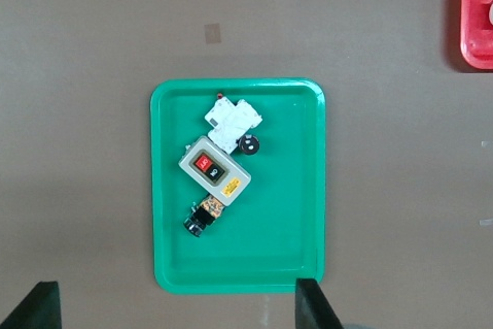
Relative to the red tray at (488, 46), tell me if the green plastic tray at (265, 244) is right or left in the image.
left

Is the green plastic tray at (265, 244) more than 200 millimeters in width? Return a boolean.
true

To put the red tray at (488, 46) at the green plastic tray at (265, 244), which way in the frame must it move? Answer with up or down.
down

